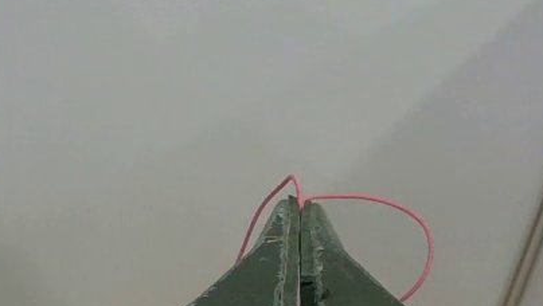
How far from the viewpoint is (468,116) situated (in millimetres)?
858

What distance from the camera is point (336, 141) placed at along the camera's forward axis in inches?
29.66

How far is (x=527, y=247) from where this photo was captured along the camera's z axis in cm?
106.3

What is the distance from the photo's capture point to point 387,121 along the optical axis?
783mm

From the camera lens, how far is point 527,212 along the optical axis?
1.04 m

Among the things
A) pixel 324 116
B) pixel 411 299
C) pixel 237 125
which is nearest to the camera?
pixel 237 125

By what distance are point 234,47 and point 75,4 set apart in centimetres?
16.8

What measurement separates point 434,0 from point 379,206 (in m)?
0.30

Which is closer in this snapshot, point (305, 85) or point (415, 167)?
point (305, 85)

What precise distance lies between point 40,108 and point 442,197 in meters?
0.61

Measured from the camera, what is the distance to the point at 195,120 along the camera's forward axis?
64.4cm

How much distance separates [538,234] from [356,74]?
0.56 m

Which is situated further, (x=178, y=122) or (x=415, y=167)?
(x=415, y=167)

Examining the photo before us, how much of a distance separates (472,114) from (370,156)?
0.622 feet

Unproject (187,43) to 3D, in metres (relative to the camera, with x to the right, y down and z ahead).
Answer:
(-0.086, -0.113, 0.605)

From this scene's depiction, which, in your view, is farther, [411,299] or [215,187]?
[411,299]

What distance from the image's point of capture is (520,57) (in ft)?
2.83

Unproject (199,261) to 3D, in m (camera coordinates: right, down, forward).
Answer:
(-0.087, 0.133, 0.722)

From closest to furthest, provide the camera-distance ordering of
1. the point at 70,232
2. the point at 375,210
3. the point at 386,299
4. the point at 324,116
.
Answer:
the point at 386,299
the point at 70,232
the point at 324,116
the point at 375,210

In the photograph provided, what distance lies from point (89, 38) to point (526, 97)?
675mm

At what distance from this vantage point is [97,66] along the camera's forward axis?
0.57 meters

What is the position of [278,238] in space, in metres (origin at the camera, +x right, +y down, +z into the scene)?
(0.002, 0.017, 0.114)

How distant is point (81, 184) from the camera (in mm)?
612
